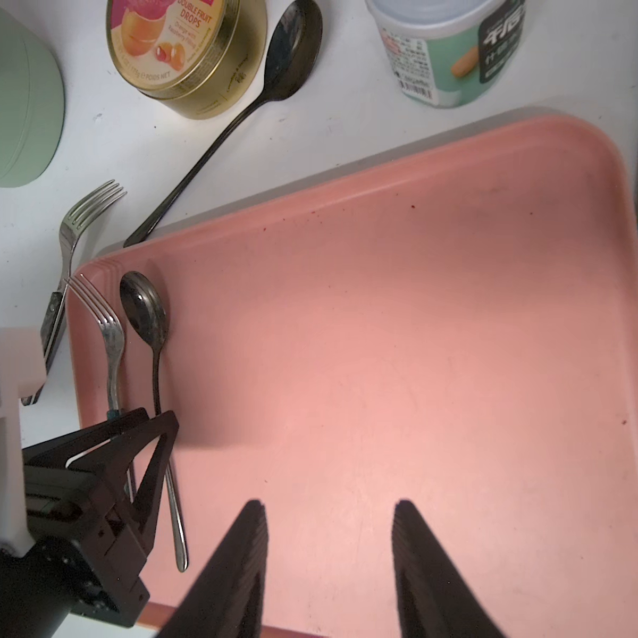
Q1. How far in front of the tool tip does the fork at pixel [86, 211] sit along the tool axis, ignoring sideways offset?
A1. Approx. 221 mm.

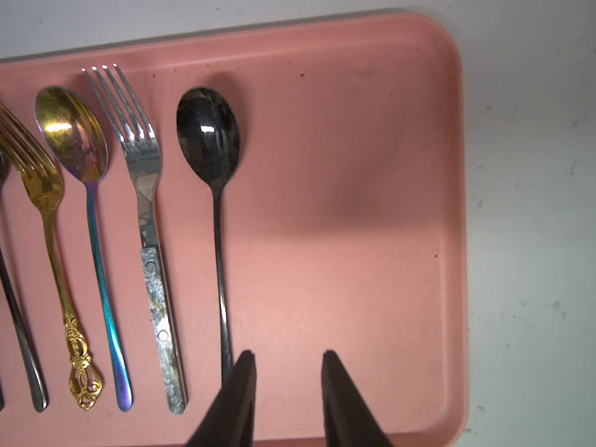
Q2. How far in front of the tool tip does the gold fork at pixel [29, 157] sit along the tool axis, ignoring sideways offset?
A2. Approx. 107 mm.

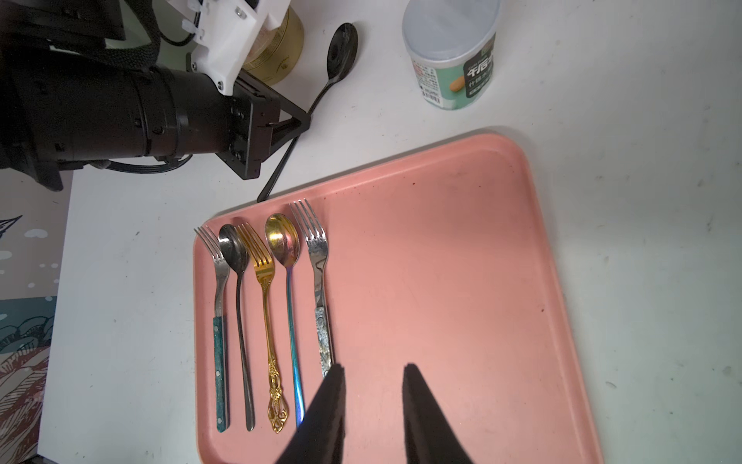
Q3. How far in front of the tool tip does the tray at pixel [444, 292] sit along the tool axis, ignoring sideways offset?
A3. Approx. 118 mm.

